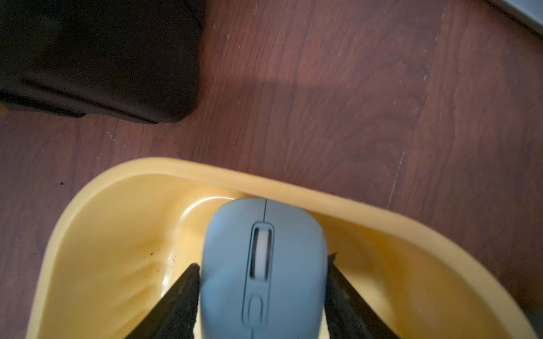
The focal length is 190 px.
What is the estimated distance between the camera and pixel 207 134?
137 millimetres

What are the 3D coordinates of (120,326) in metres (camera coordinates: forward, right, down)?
(0.113, -0.086, 0.088)

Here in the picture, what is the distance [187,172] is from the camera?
0.228 ft

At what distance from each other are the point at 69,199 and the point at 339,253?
20.8cm

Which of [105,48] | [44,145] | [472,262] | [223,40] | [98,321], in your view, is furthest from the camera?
[44,145]

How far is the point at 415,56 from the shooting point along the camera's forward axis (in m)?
0.116

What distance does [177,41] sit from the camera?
0.113 m

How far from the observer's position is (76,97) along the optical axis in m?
0.082

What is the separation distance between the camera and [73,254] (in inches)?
3.25

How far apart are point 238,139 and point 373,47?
10.3 cm

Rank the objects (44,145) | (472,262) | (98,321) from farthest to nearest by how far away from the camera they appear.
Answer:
1. (44,145)
2. (98,321)
3. (472,262)

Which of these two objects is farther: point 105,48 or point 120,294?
point 120,294

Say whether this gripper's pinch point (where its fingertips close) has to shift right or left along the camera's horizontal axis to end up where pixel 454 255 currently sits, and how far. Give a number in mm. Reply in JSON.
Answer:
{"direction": "right", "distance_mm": 53}

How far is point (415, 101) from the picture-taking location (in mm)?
115

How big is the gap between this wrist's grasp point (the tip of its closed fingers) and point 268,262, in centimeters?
1.9

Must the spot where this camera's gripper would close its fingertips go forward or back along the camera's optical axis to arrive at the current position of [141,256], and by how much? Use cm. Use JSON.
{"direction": "forward", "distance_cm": 2.1}

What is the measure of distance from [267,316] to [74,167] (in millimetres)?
183

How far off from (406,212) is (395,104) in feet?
0.203

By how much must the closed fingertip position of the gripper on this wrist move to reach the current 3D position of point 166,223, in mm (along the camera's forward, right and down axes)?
(29, -65, -17)

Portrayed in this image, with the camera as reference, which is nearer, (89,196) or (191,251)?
(89,196)

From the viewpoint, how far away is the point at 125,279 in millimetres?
110

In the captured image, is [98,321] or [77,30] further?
[98,321]

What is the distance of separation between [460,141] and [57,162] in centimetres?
28.9

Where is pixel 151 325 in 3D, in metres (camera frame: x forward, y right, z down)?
(0.059, -0.035, 0.045)

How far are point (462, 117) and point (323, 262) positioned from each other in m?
0.113

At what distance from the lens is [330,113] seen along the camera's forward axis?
0.409 ft

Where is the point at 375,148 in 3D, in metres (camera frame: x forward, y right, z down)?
(0.119, 0.069, -0.012)
